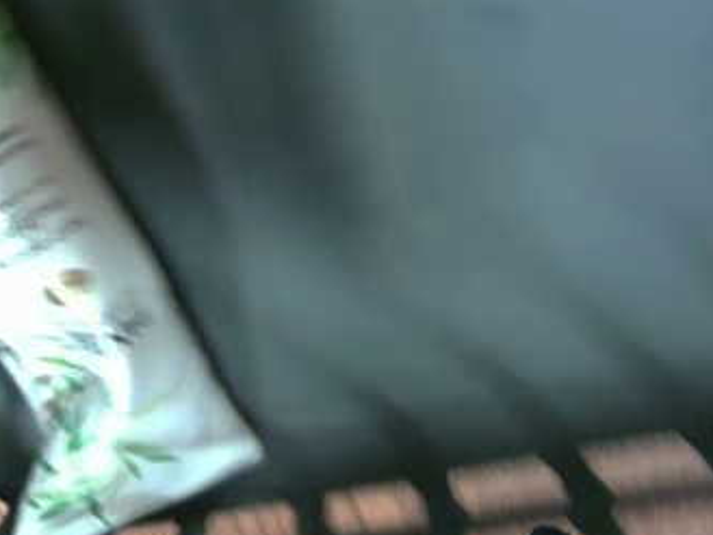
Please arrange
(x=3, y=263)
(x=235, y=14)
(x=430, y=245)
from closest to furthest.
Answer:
(x=3, y=263) < (x=235, y=14) < (x=430, y=245)

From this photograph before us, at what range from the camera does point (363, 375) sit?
199mm

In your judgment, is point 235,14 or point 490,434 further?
point 490,434

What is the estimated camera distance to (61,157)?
15.1 cm

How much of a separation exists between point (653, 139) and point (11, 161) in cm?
14.8

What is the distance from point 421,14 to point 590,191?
0.197ft

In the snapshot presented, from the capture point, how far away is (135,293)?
16.1cm

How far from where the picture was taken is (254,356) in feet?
0.640

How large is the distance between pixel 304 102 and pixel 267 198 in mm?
25

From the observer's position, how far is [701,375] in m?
0.204

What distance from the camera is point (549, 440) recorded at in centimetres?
20.8

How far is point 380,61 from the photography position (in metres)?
0.173

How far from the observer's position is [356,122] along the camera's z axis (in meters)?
0.177

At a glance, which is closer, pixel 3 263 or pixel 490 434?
pixel 3 263

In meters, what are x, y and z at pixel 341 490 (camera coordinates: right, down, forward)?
(-0.005, 0.066, 0.206)

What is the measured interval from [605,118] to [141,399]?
130mm

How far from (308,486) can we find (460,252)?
83mm

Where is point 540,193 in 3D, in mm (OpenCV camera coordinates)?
(44, -18, 185)

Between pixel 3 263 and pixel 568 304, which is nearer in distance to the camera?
pixel 3 263

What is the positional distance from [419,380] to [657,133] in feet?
0.277

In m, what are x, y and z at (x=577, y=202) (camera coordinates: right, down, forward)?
(0.054, -0.016, 0.187)

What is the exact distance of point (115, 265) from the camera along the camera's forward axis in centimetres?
15.7

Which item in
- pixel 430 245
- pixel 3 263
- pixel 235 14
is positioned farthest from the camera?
pixel 430 245
